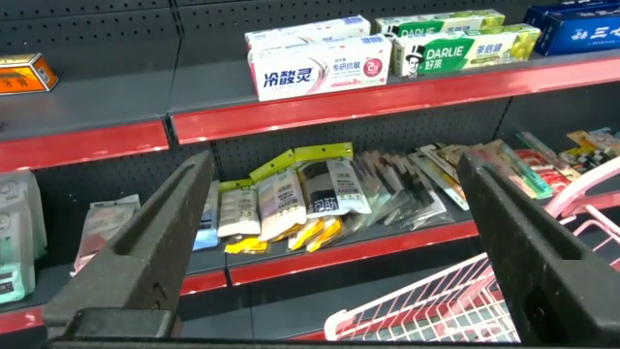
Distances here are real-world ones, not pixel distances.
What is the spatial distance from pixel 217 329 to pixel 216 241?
0.419m

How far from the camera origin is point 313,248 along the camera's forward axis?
0.751m

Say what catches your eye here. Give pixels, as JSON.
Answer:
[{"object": "pink wire cart", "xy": [455, 301]}]

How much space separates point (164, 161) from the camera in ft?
2.723

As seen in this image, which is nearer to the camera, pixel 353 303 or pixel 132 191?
pixel 132 191

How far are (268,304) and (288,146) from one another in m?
0.550

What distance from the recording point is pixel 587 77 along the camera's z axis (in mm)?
553

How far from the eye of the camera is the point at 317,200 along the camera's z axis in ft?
2.450

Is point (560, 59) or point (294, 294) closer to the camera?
point (560, 59)

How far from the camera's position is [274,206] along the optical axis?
782mm

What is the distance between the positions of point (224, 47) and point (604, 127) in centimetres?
136.9

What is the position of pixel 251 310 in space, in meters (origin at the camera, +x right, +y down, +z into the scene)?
(-0.186, 0.440, 1.048)

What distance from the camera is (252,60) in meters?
0.409

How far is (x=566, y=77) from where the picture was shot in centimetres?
54.2

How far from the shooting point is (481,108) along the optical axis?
961 mm

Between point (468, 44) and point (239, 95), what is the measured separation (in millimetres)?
350

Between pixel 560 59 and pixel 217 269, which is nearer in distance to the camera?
pixel 560 59

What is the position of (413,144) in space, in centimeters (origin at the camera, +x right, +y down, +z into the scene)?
(32.8, -10.0, 99.1)
